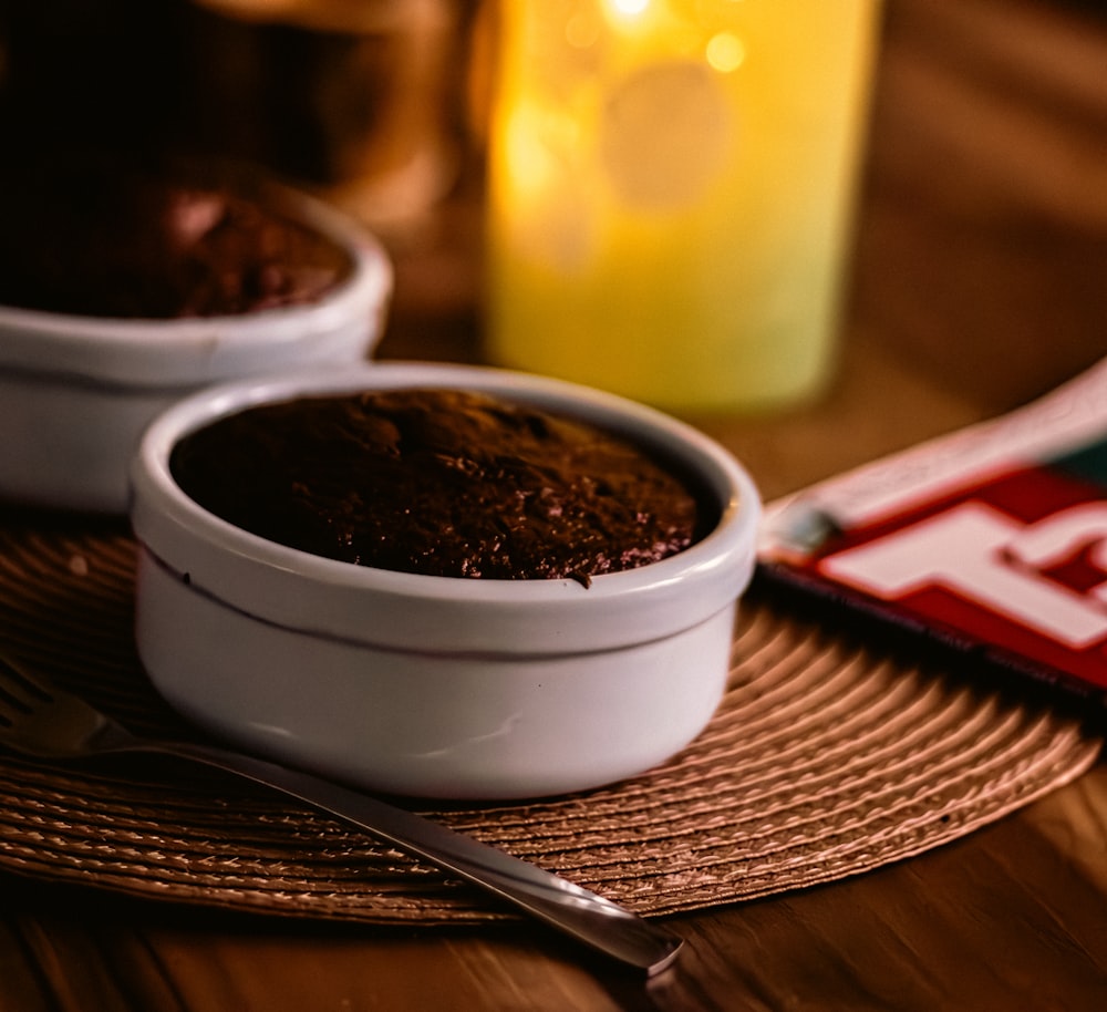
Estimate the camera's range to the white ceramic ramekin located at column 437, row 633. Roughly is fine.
392 mm

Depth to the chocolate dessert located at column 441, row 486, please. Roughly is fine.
421 mm

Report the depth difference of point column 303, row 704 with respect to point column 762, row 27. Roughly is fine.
-153 mm

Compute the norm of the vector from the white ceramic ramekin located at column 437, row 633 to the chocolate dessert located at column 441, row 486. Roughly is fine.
38 mm

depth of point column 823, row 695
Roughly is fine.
461 mm

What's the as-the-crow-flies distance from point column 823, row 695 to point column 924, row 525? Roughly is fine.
66 mm

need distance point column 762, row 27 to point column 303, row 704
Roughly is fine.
222 mm

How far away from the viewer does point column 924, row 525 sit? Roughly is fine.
513 mm

